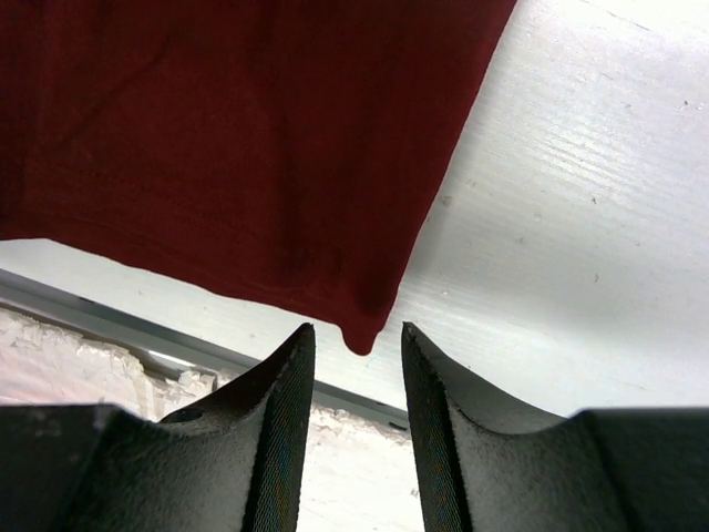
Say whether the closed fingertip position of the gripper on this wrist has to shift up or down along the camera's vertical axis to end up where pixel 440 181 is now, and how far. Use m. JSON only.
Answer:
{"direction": "up", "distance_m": 0.049}

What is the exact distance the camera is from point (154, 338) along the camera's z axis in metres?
0.227

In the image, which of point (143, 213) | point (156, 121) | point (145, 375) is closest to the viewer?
point (156, 121)

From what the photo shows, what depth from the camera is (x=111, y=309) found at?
8.74 inches

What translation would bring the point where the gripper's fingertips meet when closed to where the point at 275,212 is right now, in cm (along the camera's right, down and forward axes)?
(-3.1, -4.1, 1.3)

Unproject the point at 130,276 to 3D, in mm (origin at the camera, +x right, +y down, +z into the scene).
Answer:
(-111, 2, 206)

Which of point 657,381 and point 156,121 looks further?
point 657,381

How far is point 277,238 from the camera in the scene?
0.167m

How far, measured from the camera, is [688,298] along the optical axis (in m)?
0.159

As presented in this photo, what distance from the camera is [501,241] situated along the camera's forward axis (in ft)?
0.527

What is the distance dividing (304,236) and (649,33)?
123 millimetres

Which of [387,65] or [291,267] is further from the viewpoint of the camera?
[291,267]

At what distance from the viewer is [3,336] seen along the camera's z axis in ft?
0.758

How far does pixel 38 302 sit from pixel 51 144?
4.09 inches

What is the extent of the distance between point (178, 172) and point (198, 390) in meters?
0.123

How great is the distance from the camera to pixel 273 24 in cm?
12.9

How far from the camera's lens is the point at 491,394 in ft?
0.297

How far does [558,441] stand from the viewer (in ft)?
0.134

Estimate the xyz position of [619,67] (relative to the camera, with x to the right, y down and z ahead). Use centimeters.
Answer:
(7.3, -5.9, 12.3)

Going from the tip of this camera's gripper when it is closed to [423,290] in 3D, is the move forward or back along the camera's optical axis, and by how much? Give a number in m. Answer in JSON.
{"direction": "forward", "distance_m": 0.030}

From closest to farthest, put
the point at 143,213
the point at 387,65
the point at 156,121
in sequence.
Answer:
the point at 387,65 < the point at 156,121 < the point at 143,213

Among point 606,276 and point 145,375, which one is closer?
point 606,276

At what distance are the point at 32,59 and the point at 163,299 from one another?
0.108 meters

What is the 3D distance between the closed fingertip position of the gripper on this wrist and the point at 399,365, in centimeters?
6.4

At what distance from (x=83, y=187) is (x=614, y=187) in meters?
0.194

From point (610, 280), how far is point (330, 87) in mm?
122

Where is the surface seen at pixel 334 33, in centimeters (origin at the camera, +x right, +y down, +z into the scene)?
(-0.9, -7.1, 12.8)
